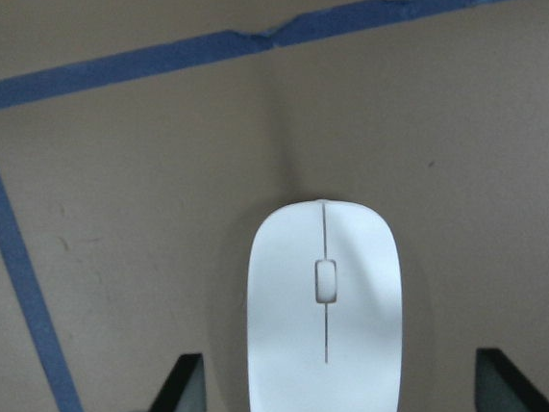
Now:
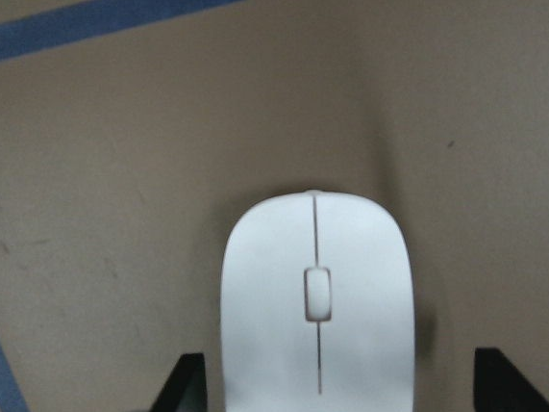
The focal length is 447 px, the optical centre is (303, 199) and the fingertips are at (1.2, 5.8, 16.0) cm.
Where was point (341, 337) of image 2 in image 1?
[344, 316]
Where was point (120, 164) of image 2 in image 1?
[165, 176]
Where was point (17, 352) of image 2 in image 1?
[69, 334]
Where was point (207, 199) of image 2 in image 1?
[235, 206]
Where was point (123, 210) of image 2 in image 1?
[166, 214]
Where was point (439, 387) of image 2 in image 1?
[423, 363]
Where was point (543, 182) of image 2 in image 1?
[505, 195]
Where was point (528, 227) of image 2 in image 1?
[493, 231]
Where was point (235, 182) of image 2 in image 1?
[258, 192]
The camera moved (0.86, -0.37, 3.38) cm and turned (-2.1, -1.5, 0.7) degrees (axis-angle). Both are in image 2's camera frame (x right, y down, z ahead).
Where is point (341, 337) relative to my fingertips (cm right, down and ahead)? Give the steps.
Match in image 1: (344, 316)
Lens distortion: small
Corrected for the turn = (344, 316) rotated by (2.1, 1.5, -0.7) degrees = (357, 298)
Parallax in y = 298 - 337 = -39 px
Pixels from centre = 298 - 199 = 99 px
Depth = (focal length * move down - pixels from centre * move ahead) / parallax = (447 * (-0.37) - 99 * 3.38) / (-39) = (-165.39 - 334.62) / (-39) = -500.01 / (-39) = 12.8 cm
Right of the camera = (x - centre x) * depth / focal length = (341 - 303) * 12.8 / 447 = 1.1 cm
Down from the camera = (y - centre y) * depth / focal length = (337 - 199) * 12.8 / 447 = 4.0 cm
From the fingertips = (right, down, depth) - fingertips = (1.1, 4.0, 12.8) - (1.2, 5.8, 16.0) = (-0.1, -1.8, -3.2) cm
Between the fingers? no
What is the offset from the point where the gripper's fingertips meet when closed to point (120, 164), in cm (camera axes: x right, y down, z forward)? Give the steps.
Match in image 1: (165, 176)
Lens distortion: small
Corrected for the turn = (165, 176) rotated by (2.1, 1.5, -0.7) degrees = (177, 161)
Parallax in x = 177 - 120 = 57 px
Pixels from centre = 177 - 303 = -126 px
Depth = (focal length * move right - pixels from centre * move ahead) / parallax = (447 * 0.86 - (-126) * 3.38) / 57 = (384.42 - (-425.88)) / 57 = 810.3 / 57 = 14.2 cm
Right of the camera = (x - centre x) * depth / focal length = (120 - 303) * 14.2 / 447 = -5.8 cm
Down from the camera = (y - centre y) * depth / focal length = (164 - 199) * 14.2 / 447 = -1.1 cm
From the fingertips = (right, down, depth) - fingertips = (-5.8, -1.1, 14.2) - (1.2, 5.8, 16.0) = (-7.0, -6.9, -1.8) cm
Between the fingers? no
